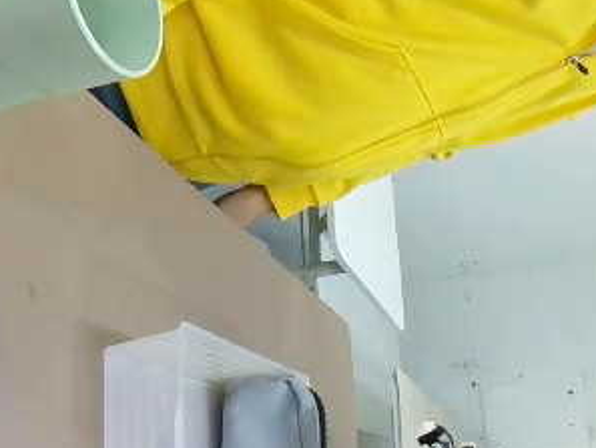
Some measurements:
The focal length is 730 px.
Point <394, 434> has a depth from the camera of 194 cm.
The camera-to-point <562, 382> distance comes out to 311 cm.
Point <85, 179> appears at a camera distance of 56 cm.
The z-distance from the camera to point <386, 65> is 67 cm.
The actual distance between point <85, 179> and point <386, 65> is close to 30 cm.
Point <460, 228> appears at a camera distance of 316 cm.
